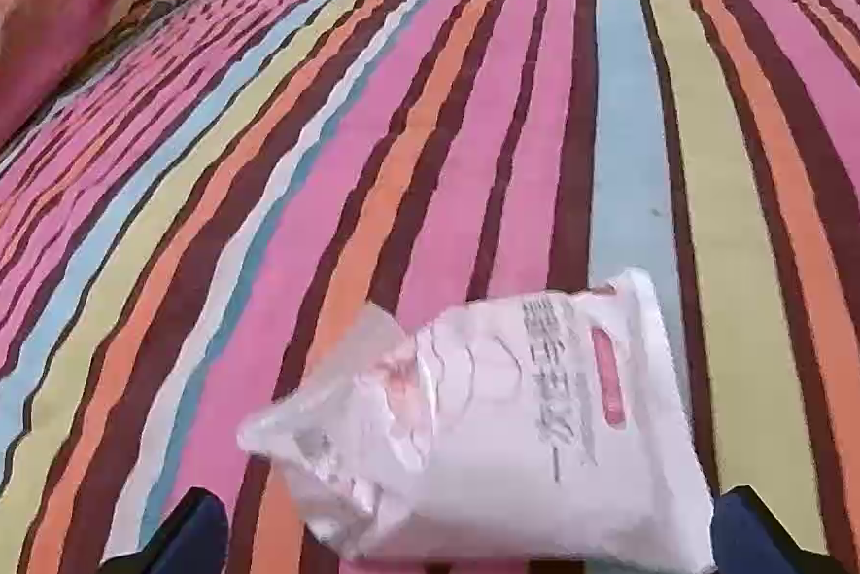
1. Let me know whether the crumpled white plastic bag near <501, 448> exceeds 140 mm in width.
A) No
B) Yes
A
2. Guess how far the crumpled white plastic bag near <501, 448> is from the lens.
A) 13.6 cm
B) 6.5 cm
A
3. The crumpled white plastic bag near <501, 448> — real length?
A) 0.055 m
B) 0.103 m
B
